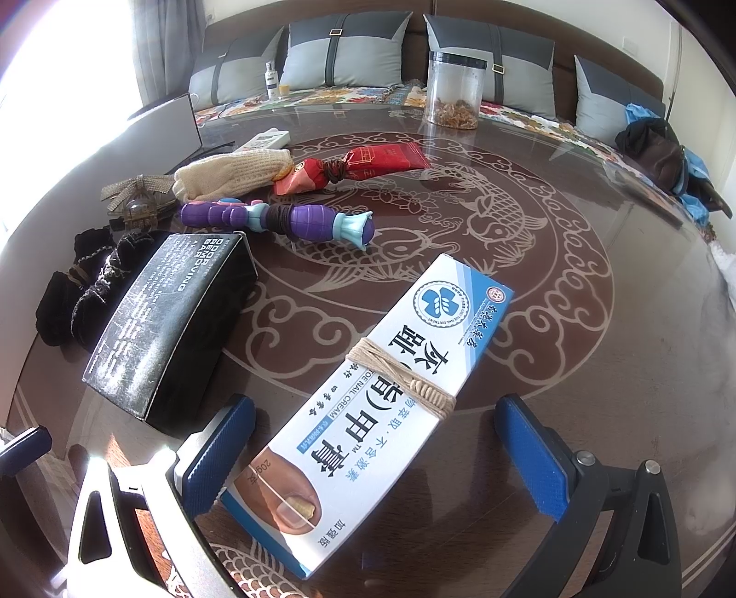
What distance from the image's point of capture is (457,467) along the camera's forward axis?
0.10m

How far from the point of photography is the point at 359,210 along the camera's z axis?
19.3 cm

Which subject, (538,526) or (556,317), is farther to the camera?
(556,317)

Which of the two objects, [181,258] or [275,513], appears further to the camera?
[181,258]

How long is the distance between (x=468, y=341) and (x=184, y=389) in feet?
0.38

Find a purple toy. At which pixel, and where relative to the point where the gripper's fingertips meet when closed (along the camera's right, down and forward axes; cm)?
(276,221), offset (-5.8, -9.2, 2.5)

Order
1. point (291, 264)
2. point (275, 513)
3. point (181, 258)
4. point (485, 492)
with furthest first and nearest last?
1. point (291, 264)
2. point (181, 258)
3. point (485, 492)
4. point (275, 513)

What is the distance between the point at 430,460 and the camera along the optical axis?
100 millimetres

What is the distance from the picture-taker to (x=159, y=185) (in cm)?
17.9

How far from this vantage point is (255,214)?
0.15 meters

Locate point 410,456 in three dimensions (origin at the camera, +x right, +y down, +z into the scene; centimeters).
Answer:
(1.2, 4.4, 8.0)

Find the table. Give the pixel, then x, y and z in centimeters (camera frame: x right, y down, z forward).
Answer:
(598, 368), at (12.5, 2.9, 11.8)

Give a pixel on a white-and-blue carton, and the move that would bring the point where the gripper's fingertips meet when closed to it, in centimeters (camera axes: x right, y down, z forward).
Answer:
(368, 410), offset (-0.2, -0.6, -4.0)

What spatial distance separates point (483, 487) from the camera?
91 millimetres

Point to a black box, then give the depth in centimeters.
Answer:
(166, 318), 9.7 centimeters

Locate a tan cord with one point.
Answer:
[405, 377]

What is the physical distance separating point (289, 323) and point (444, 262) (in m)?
0.08

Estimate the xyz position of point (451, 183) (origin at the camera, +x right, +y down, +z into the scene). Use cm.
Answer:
(6.8, -11.4, 22.0)

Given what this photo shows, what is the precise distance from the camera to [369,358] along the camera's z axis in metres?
0.10

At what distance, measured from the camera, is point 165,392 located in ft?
0.28

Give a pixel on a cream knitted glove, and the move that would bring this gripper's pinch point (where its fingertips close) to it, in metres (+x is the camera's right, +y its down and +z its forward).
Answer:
(230, 170), offset (-0.112, -0.149, 0.051)

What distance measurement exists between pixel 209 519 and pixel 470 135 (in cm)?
45.5

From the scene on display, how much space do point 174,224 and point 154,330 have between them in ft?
0.53
